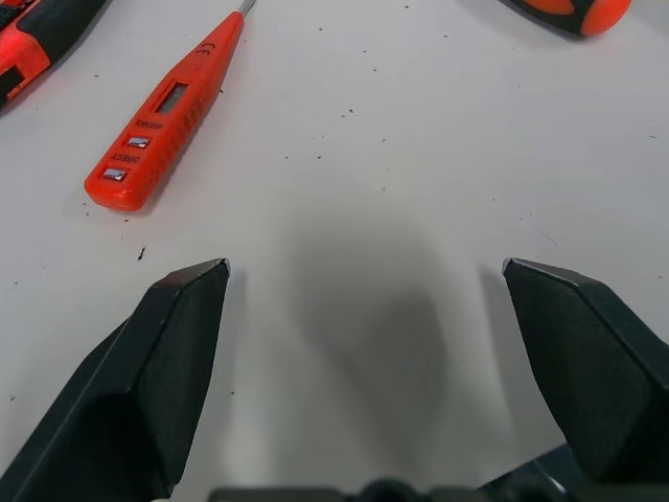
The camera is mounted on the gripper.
which one closer to camera, point (183, 60) or point (162, 357)? Point (162, 357)
Give me the depth of point (216, 254). 12.2 centimetres
How far into the scene is point (178, 183), counting from the camera? 13.3 centimetres
Which object, point (187, 271) or point (488, 304), has more distance to the camera? Point (488, 304)
How far away does point (267, 357) sit from the point where this was shot? 10.8 centimetres
Distance, point (187, 271) to point (162, 357)? 2.8 centimetres
